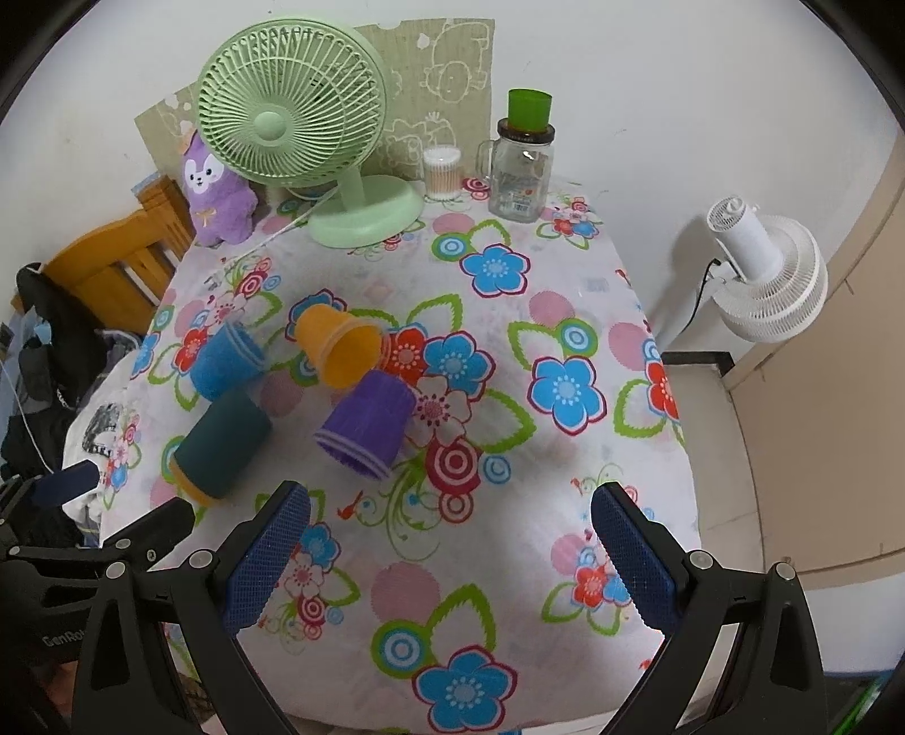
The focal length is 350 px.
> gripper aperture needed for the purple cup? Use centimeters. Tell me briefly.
In reality, the purple cup is 5.9 cm wide.
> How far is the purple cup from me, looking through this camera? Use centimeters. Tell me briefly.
The camera is separated from the purple cup by 24.8 cm.
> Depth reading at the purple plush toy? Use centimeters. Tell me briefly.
Seen from the camera, the purple plush toy lies at a depth of 39.2 cm.
